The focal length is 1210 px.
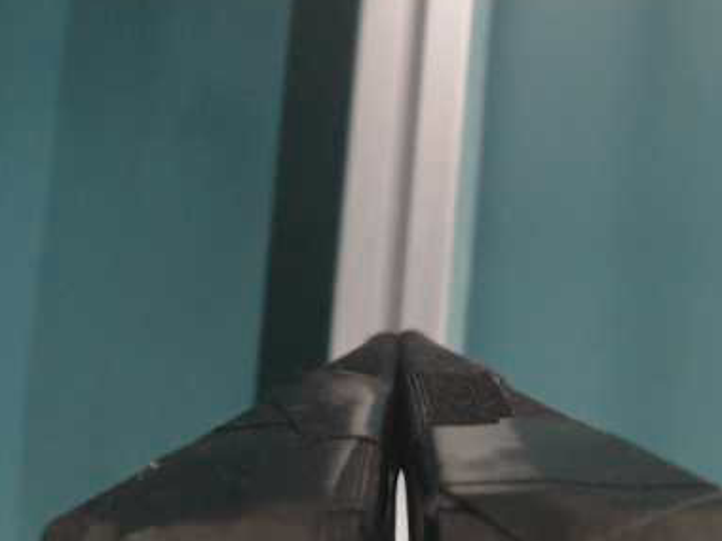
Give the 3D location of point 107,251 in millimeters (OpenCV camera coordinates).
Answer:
(-81, -6, 389)

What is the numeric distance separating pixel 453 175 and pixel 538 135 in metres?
0.047

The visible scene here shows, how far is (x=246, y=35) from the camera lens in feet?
1.313

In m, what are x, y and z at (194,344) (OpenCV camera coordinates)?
(-0.053, 0.024, 0.387)

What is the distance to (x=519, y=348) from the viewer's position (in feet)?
1.230

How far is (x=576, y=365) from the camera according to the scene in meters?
0.373

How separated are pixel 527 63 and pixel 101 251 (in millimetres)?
149

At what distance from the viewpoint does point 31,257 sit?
0.388m

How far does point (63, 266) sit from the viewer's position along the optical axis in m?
0.388

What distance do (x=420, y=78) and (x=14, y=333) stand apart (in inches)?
5.95

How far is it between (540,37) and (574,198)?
5.4cm

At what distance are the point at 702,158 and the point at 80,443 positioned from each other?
21.5 centimetres

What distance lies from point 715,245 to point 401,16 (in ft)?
0.395

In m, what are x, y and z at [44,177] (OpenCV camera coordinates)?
(-0.101, -0.030, 0.392)

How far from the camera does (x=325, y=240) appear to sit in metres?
0.392

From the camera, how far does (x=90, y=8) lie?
0.399 m

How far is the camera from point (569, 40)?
1.273 ft

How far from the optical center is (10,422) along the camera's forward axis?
15.04 inches
